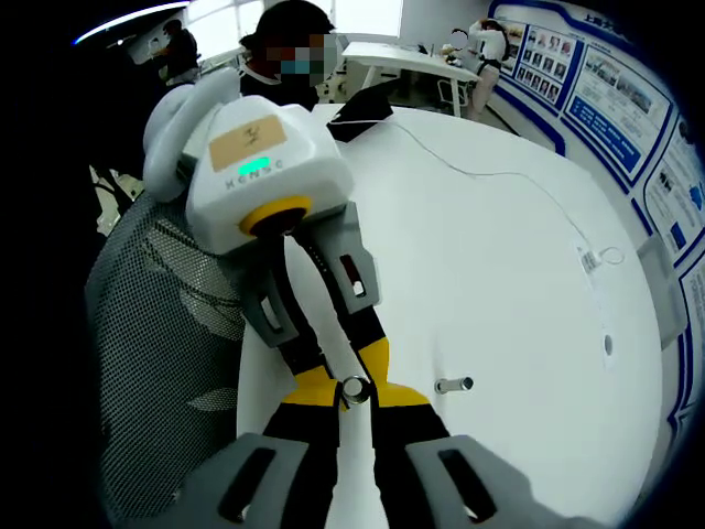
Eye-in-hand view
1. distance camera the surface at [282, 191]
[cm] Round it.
7 cm.
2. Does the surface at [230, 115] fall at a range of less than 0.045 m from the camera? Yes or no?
No.
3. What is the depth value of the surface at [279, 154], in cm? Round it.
6 cm.
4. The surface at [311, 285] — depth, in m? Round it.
0.26 m.
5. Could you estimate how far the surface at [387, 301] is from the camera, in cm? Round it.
26 cm.
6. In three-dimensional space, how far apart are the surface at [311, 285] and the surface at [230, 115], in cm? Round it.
22 cm.
